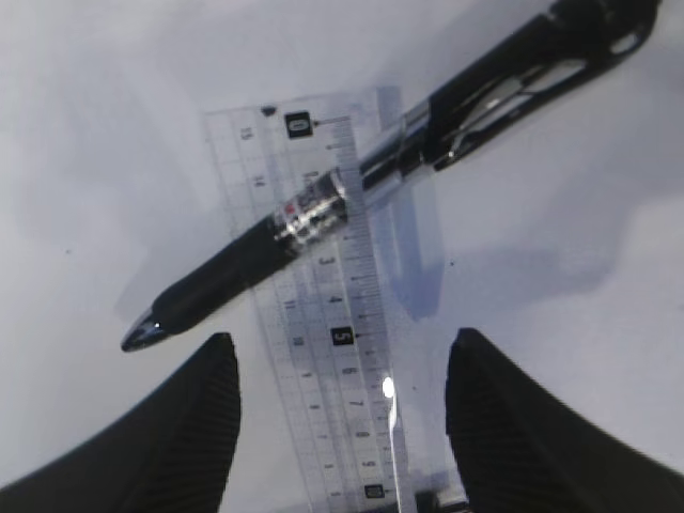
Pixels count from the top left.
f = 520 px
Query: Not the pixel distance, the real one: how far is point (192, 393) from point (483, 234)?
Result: around 7.1 cm
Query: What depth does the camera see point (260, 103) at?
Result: around 11.2 cm
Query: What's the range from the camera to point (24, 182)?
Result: around 12.5 cm
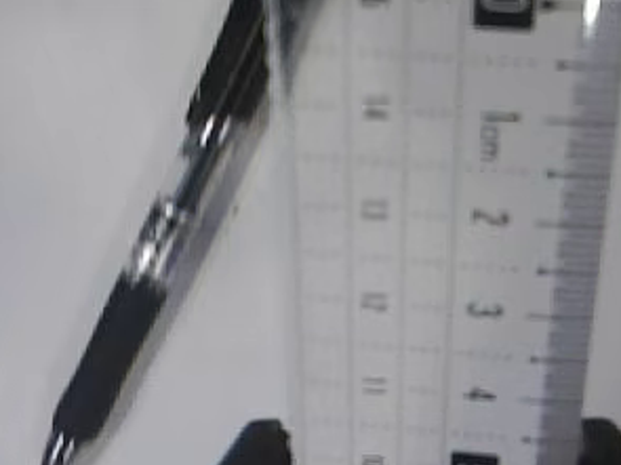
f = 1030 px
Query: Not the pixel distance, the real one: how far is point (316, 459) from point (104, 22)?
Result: around 16.2 cm
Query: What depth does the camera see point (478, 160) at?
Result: around 9.1 cm
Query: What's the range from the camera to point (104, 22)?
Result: around 24.8 cm
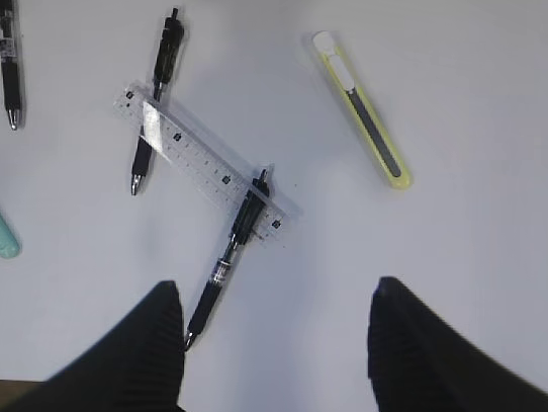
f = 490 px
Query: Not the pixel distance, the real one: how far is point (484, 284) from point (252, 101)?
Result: around 21.3 cm
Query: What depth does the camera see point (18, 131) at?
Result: around 40.3 cm
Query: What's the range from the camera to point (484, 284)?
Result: around 35.0 cm
